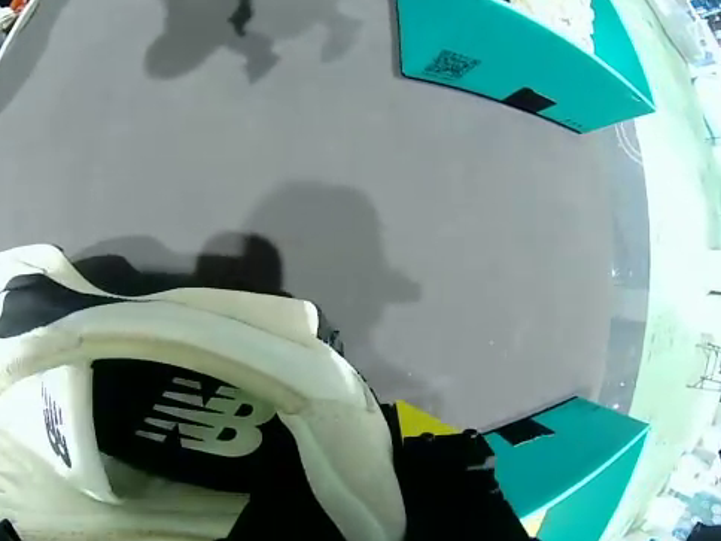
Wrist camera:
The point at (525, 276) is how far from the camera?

324 millimetres or so.

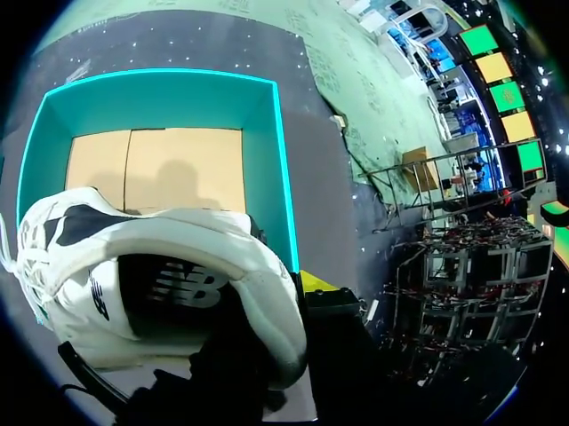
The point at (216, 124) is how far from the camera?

291 millimetres or so.

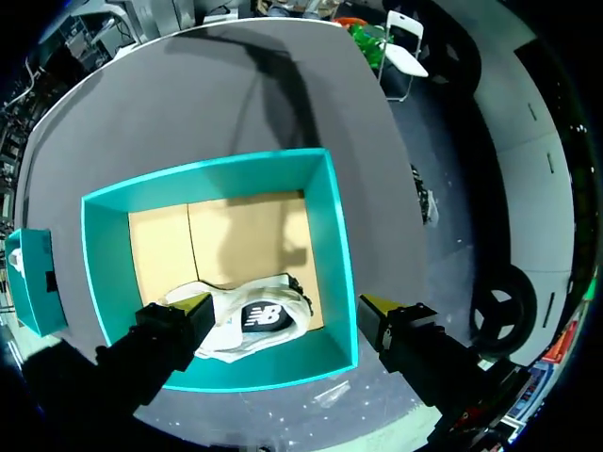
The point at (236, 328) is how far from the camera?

218 millimetres or so.

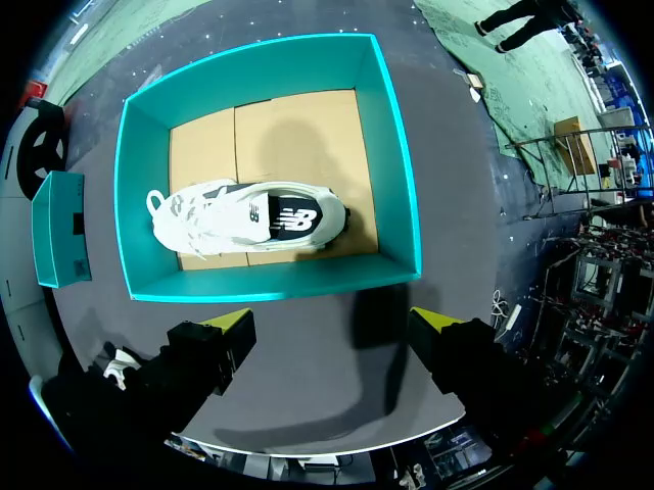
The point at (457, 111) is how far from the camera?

334 millimetres or so.

